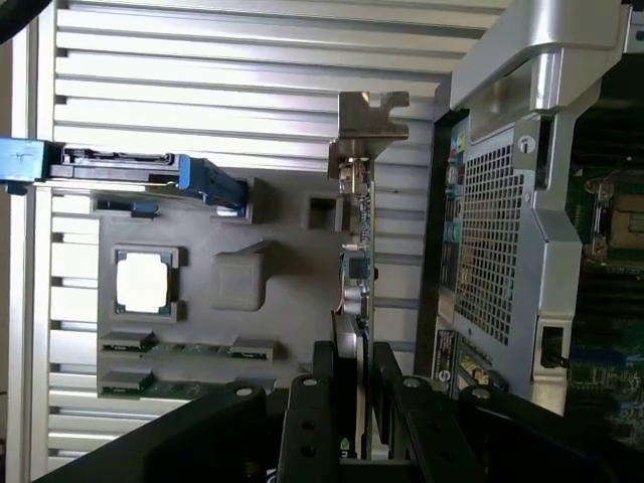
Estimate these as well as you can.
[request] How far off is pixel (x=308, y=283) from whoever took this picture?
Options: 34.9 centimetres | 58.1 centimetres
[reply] 34.9 centimetres
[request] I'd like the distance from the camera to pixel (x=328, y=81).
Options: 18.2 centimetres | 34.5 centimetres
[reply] 34.5 centimetres
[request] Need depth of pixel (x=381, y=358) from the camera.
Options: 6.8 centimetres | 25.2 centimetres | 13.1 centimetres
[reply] 13.1 centimetres
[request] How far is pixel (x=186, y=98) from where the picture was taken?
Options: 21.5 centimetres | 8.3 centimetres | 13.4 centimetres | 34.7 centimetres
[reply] 34.7 centimetres
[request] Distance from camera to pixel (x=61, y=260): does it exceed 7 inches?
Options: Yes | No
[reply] Yes
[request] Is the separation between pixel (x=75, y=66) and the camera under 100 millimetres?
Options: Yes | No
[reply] No
